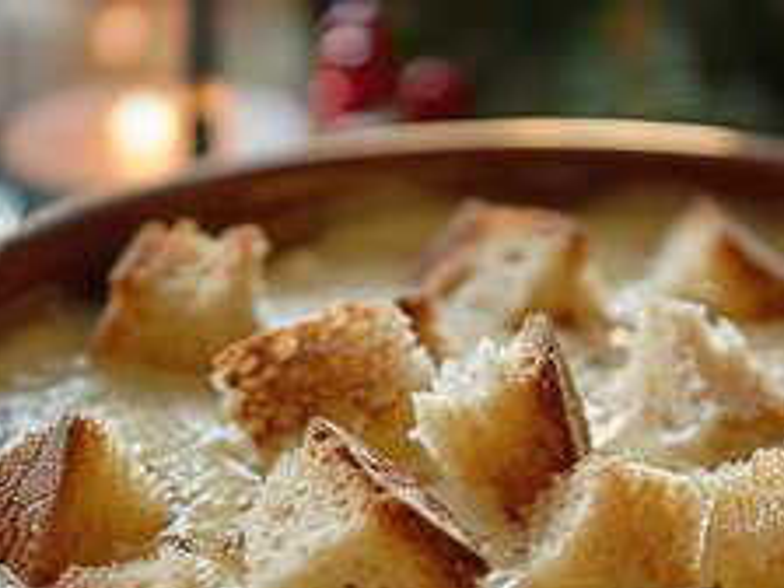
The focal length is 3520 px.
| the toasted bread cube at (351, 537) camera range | 381 millimeters |
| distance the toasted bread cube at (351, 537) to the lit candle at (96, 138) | 288 millimeters |
